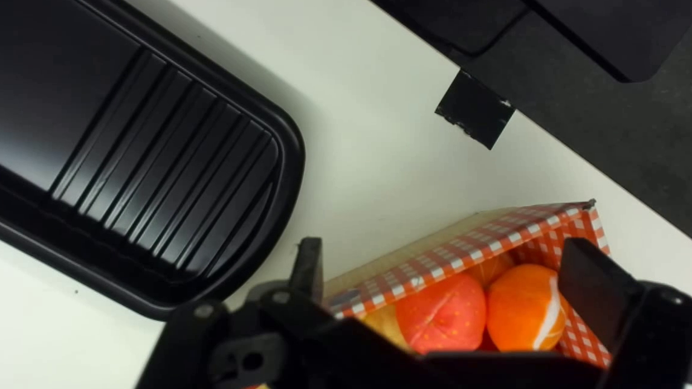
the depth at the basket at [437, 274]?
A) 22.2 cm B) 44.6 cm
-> A
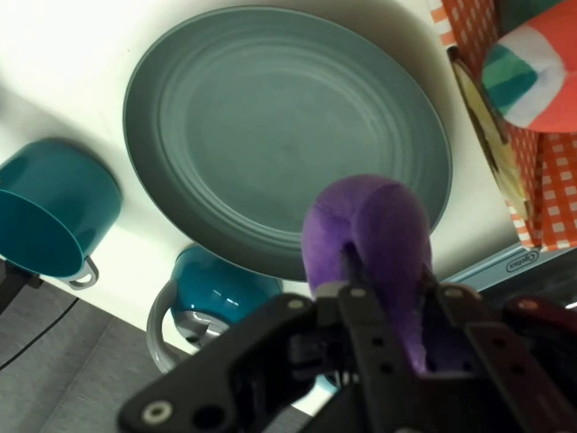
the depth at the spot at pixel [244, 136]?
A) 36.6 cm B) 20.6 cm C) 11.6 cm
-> A
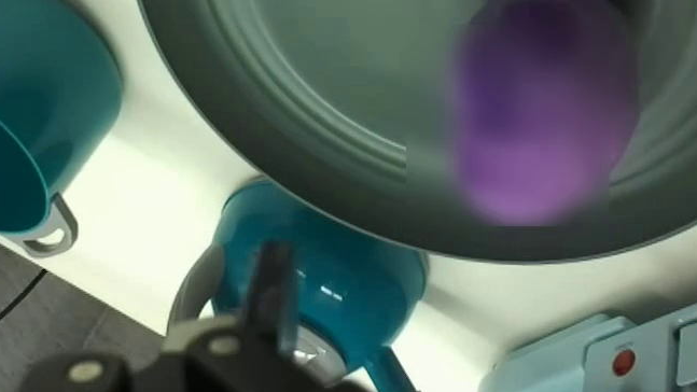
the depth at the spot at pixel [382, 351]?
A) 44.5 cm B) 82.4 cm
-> A
